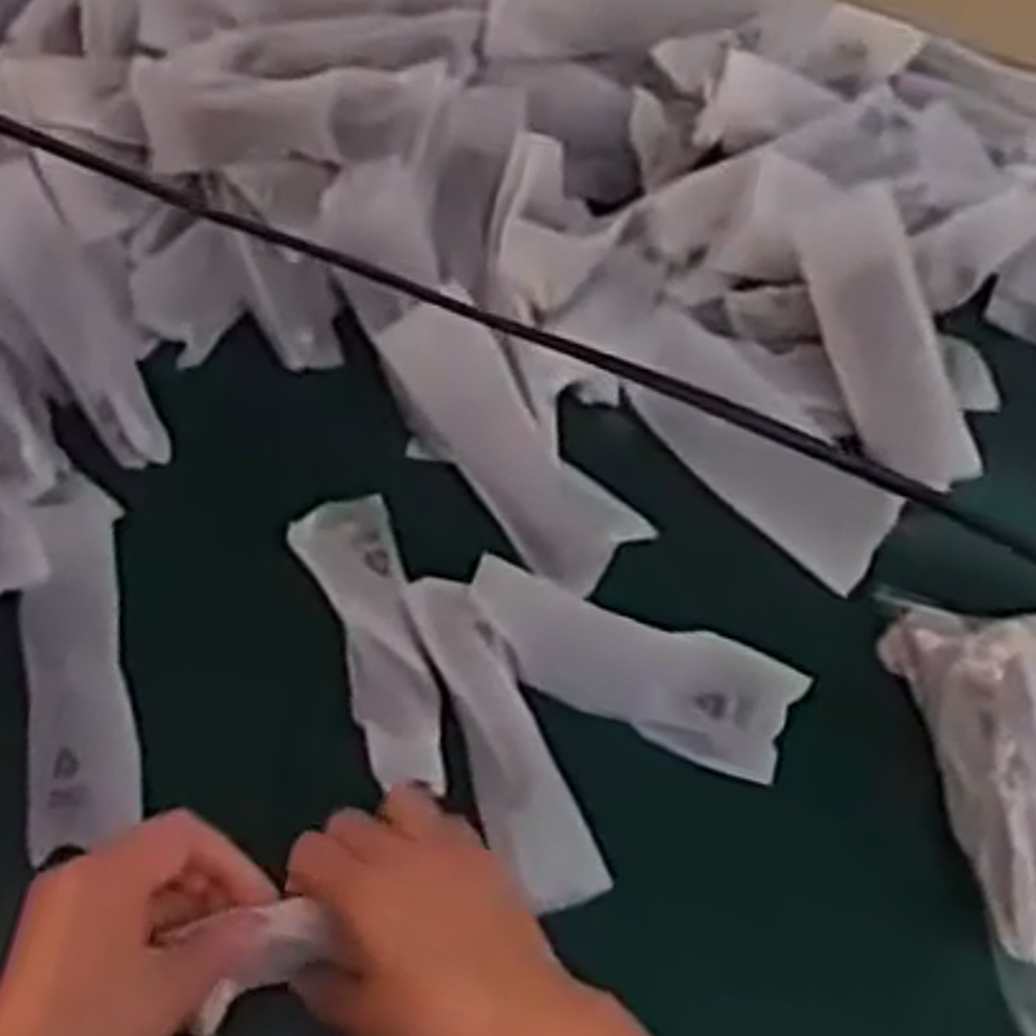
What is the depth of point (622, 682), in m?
0.690
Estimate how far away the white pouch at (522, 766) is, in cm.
67.1
